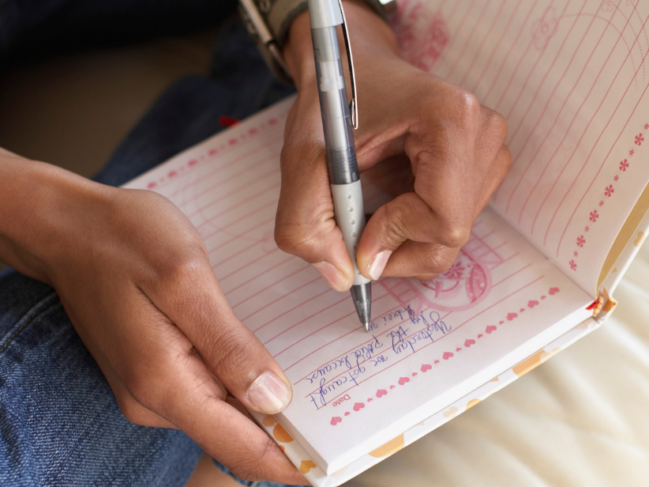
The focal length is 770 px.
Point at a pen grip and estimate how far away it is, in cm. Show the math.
Pixel: (350, 220)
Edge pixels: (345, 184), (358, 285)
Apparent size = √((358 - 345)² + (285 - 184)²) = 102 px
True size ≈ 3.8 cm
Depth = focal length × true size / apparent size = 770 × 3.8 / 102 = 28.7 cm
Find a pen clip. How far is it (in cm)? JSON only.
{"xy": [349, 62], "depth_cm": 28.7}
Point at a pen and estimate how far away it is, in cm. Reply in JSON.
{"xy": [338, 123], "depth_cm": 27.9}
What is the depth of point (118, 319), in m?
0.29
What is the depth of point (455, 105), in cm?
28.9
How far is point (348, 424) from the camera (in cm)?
28.2
